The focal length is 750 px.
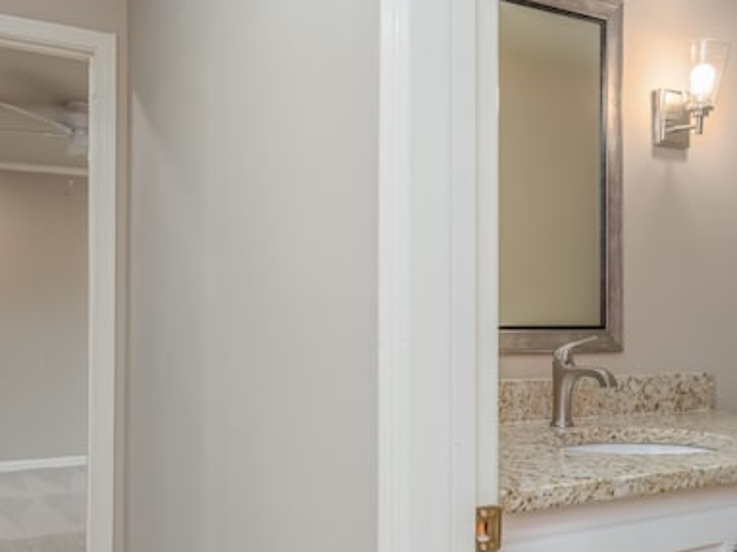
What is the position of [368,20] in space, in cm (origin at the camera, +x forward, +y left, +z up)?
(93, 0, 31)

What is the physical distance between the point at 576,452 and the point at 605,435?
15.9 inches

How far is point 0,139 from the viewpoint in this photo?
17.6ft

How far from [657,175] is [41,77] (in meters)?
3.26

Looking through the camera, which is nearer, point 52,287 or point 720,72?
point 720,72

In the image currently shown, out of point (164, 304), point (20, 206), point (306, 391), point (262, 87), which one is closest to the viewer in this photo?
point (306, 391)

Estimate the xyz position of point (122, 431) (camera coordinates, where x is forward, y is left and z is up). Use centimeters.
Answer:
(240, 78, -50)

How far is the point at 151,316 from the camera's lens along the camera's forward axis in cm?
208

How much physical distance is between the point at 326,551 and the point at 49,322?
5.97 metres

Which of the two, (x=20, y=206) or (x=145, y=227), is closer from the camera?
(x=145, y=227)

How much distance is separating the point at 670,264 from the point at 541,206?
0.48m

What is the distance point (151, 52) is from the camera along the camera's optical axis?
7.09ft

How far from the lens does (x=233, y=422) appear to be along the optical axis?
1.36 metres

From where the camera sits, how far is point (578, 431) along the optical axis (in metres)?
1.74

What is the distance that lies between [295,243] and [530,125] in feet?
3.64

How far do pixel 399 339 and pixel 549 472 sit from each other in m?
0.48

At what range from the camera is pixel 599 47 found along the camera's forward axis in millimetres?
2112

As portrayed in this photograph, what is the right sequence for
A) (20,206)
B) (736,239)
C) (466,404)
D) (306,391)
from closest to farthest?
1. (466,404)
2. (306,391)
3. (736,239)
4. (20,206)

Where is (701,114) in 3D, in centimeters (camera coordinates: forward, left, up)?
(217, -97, 47)

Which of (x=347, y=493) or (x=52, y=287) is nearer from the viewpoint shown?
(x=347, y=493)

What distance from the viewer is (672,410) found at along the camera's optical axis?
211 cm

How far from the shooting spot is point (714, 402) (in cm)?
219

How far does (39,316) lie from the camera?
6.34m
